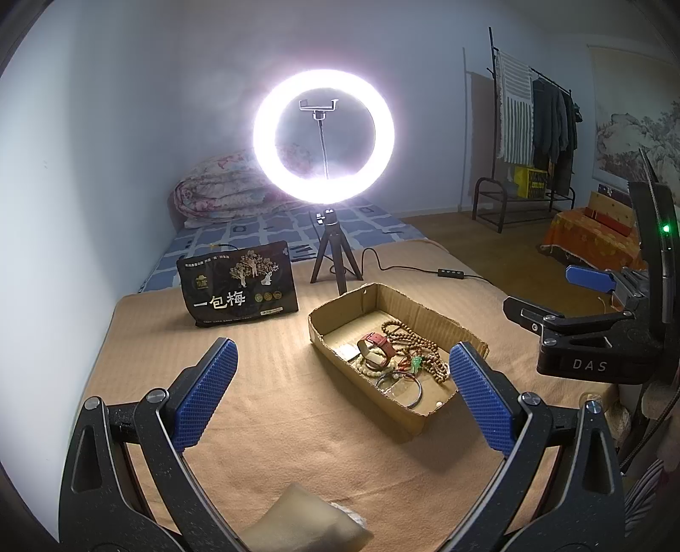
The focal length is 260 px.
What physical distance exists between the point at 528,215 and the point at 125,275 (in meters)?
3.012

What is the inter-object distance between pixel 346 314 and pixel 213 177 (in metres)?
0.953

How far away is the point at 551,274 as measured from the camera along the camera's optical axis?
1205 mm

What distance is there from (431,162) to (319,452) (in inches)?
83.15

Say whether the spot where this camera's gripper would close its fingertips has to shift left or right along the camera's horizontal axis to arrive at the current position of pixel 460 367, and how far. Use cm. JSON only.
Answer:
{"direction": "right", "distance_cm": 5.2}

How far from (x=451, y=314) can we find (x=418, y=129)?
1.743 meters

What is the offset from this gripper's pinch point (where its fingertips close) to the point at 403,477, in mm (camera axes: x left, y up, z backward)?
(-76, -218, -104)

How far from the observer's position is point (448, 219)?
2033 millimetres

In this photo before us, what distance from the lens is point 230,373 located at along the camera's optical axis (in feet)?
0.338

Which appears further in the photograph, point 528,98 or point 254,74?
point 528,98

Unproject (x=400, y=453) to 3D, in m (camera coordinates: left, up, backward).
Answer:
(-0.075, -0.236, -0.265)

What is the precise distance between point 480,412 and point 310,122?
64.07 inches

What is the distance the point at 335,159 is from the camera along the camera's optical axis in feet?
5.593

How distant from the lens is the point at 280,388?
0.368m

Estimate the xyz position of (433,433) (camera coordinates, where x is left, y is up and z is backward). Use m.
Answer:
(-0.125, -0.223, -0.285)

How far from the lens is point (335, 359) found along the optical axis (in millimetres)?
368

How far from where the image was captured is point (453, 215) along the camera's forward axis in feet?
6.930

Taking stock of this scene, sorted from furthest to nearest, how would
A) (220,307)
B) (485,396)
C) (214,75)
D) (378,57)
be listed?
(378,57), (214,75), (220,307), (485,396)

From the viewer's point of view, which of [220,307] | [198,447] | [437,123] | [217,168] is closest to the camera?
[198,447]

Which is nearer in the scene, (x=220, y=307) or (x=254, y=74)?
(x=220, y=307)

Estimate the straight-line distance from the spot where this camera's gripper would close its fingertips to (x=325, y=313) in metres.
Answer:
0.327

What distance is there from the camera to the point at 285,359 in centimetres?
42.3

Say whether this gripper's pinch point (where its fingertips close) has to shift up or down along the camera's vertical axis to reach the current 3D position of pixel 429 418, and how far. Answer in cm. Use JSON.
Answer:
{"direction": "down", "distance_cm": 14.5}

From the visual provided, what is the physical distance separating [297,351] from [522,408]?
41.3 cm

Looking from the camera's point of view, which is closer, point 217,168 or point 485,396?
point 485,396

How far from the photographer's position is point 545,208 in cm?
235.9

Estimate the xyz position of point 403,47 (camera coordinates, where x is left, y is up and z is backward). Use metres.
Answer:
(-0.470, 1.638, -1.391)
